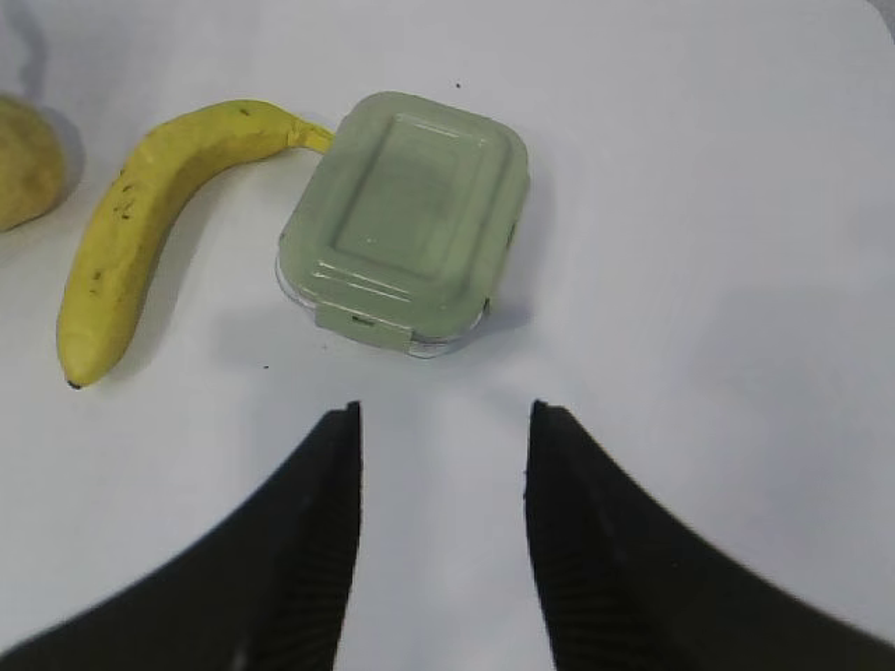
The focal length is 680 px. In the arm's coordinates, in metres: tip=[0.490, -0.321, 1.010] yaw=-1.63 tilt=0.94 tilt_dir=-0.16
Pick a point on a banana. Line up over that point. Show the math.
Banana: at (213, 139)
Where the gripper would land: (375, 596)
Offset right in the image ≈ -0.096 m
Offset up in the image ≈ 0.229 m
Image right, in the arm's axes = (cos(yaw), sin(yaw)) = (cos(-1.63), sin(-1.63)) = (-0.059, -0.998)
Image up, in the arm's axes = (-sin(yaw), cos(yaw)) = (0.998, -0.059)
Move = offset right × image right + offset up × image up = -0.096 × (-0.059, -0.998) + 0.229 × (0.998, -0.059) = (0.234, 0.082) m
Target = tip + move = (0.490, -0.321) + (0.234, 0.082) = (0.724, -0.239) m
Distance to move = √(0.234² + 0.082²) = 0.248 m
Lined up before moving (within 0.02 m)? 0.248 ≥ 0.02, so no
